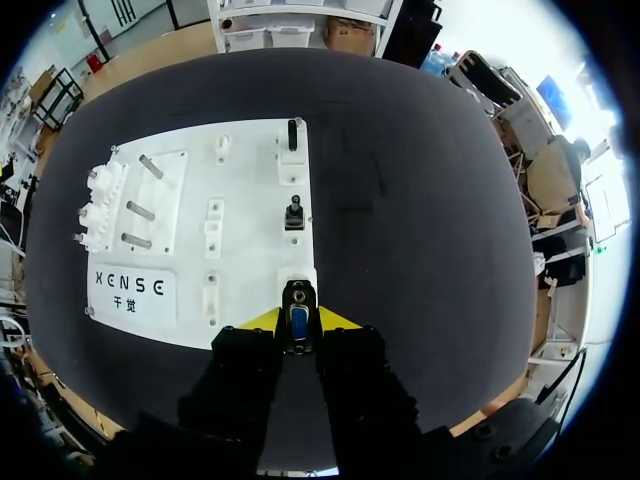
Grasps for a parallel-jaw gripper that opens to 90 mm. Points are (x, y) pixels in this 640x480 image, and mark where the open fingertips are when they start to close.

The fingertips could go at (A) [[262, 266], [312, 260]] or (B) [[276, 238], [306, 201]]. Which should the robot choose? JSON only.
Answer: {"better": "B", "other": "misses"}

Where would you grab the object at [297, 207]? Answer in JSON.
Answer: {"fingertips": [[273, 218], [314, 219]]}

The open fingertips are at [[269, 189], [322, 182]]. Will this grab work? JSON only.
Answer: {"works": false, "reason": "slips"}

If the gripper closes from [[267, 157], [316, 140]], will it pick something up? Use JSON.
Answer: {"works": true}

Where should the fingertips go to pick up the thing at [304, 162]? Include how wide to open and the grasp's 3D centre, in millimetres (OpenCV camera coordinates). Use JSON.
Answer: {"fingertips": [[265, 150], [317, 145]], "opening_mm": 52, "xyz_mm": [-16, -84, 195]}

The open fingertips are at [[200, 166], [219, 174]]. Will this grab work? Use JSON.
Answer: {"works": false, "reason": "misses"}

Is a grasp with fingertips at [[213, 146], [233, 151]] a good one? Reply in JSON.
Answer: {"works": true}

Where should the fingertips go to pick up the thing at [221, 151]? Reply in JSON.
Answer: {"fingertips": [[208, 150], [237, 148]]}

